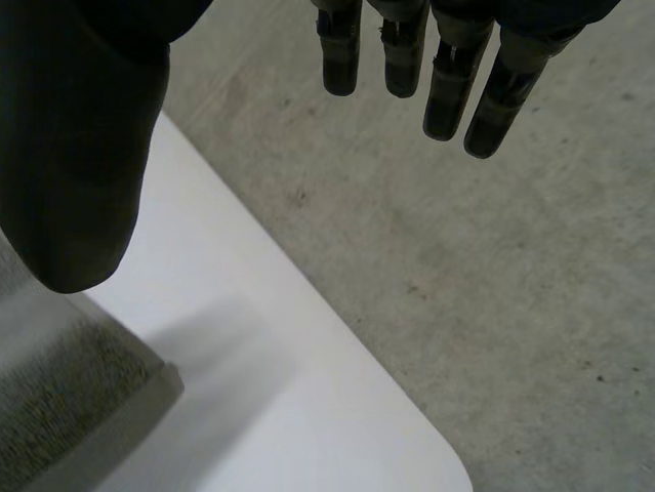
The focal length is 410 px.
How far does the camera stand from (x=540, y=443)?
53.2cm

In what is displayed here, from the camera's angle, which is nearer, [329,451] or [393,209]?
[329,451]

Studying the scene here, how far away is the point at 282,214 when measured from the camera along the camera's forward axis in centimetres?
59.3

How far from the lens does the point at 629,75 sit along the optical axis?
460mm

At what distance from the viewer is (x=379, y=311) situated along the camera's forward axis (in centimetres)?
57.0

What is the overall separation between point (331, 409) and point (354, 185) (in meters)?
0.291

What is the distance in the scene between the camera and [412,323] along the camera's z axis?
560 mm

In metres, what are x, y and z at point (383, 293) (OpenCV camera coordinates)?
(0.079, 0.066, 0.566)

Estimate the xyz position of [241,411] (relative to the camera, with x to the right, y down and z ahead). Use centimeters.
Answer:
(-7.3, 14.0, 34.1)

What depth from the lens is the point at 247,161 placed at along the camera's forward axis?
599mm

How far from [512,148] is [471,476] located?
447mm

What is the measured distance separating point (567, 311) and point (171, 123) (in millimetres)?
616

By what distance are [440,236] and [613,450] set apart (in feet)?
1.128

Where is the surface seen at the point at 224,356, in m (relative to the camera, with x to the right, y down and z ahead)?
(-0.093, 0.100, 0.367)

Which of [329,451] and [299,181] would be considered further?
[299,181]

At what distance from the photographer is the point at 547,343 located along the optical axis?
51.6 cm

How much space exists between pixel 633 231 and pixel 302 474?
1.504ft

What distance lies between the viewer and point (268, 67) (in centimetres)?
57.3

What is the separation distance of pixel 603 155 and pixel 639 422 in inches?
13.03

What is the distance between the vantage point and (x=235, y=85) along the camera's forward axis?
1.936 feet
